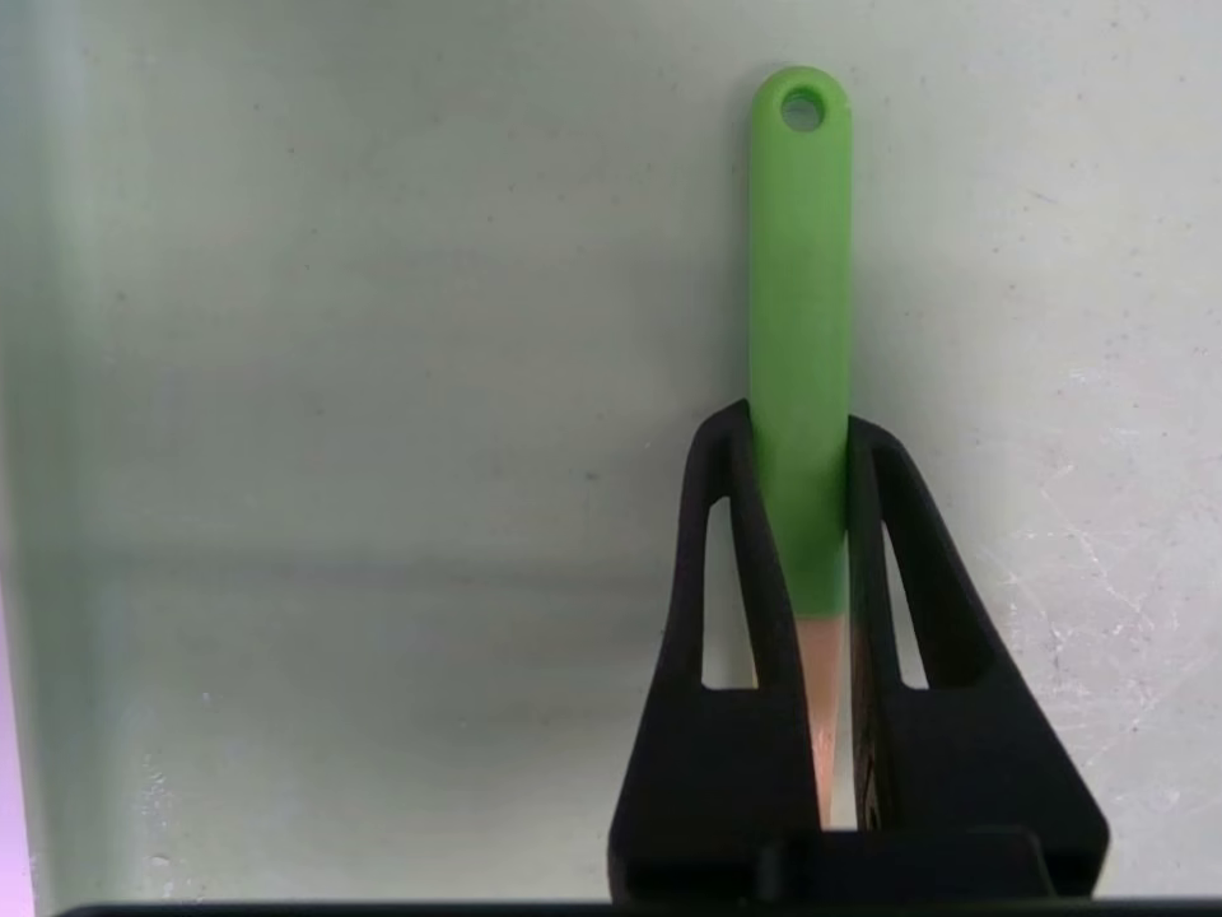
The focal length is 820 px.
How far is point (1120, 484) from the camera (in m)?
0.130
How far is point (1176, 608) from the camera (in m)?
0.133
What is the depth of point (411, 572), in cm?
13.0
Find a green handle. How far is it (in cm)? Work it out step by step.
Position in the image: (797, 254)
Edges: (800, 68), (800, 615)
Size in pixels = 615 - 68 = 547 px
Physical size ≈ 7.6 cm
Distance = focal length · physical size / size in pixels = 820 · 7.6 / 547 = 11.4 cm
